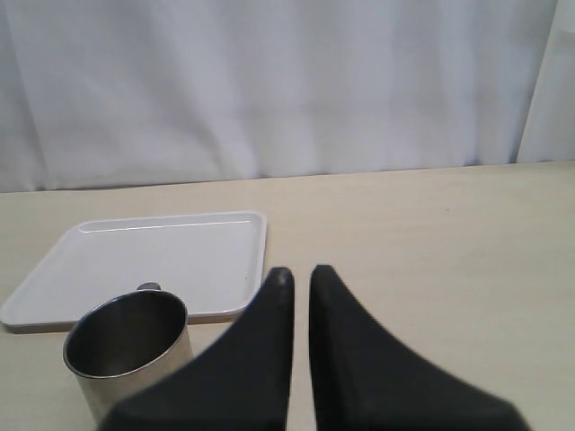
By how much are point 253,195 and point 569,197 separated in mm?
445

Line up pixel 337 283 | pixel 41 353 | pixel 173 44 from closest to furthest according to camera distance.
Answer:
pixel 337 283 < pixel 41 353 < pixel 173 44

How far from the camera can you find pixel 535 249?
0.511 metres

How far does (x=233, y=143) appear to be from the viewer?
709 mm

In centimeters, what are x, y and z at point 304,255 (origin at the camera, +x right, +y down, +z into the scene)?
(2.1, 6.9, 52.9)

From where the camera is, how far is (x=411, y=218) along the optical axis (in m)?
0.592

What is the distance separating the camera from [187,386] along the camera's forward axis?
0.198ft

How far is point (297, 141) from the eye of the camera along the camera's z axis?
0.706 m

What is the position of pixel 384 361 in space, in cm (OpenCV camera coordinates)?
(1.5, 2.6, 7.1)

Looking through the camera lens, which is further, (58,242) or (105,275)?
(58,242)

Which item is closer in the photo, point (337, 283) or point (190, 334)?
point (337, 283)

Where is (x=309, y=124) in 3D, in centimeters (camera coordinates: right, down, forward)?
(3.5, -11.4, 69.1)

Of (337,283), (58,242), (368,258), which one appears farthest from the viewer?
(58,242)

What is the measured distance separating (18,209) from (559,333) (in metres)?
0.737

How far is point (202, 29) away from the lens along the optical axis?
61.9 centimetres

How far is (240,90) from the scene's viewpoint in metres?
0.663

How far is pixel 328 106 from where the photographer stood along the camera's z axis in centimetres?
67.5

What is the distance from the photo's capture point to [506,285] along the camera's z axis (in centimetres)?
45.8

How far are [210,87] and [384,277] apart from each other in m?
0.378

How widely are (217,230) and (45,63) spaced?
1.162 feet

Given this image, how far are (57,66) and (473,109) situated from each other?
0.617m

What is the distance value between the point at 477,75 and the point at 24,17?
2.109ft
